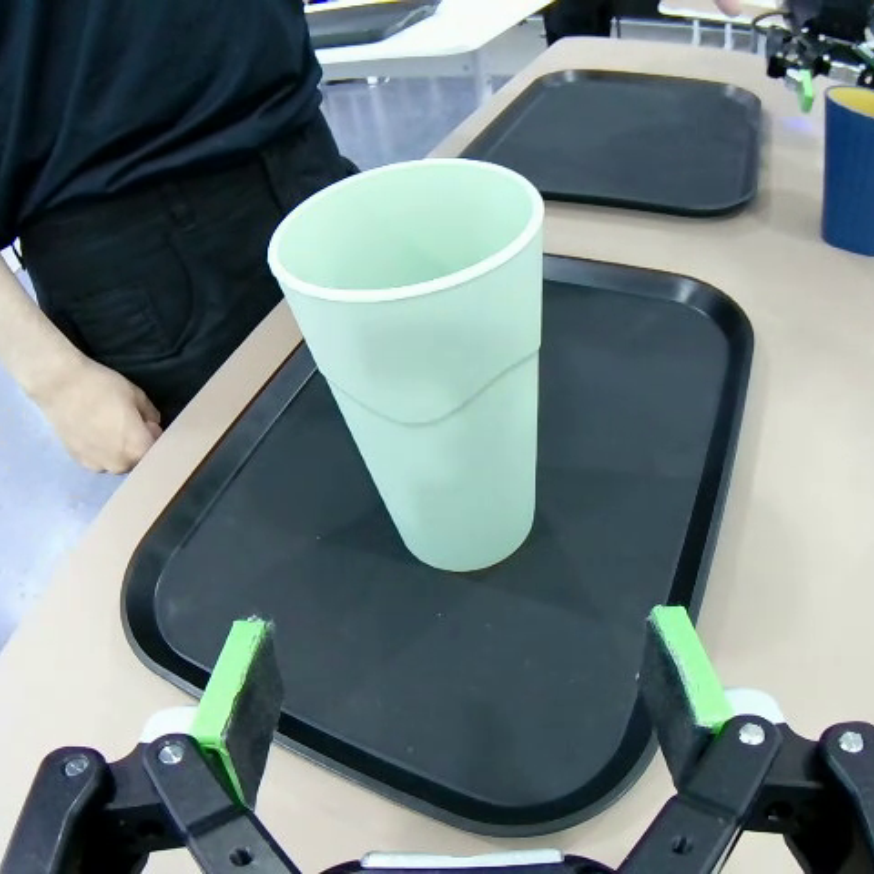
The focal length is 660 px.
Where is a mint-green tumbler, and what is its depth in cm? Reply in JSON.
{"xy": [379, 259], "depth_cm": 23.4}
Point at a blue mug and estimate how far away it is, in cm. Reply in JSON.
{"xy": [873, 128], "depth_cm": 34.2}
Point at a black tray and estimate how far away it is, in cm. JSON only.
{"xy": [658, 144], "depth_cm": 56.0}
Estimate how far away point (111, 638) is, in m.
0.296
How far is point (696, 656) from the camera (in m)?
0.115
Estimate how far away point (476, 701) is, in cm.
25.5
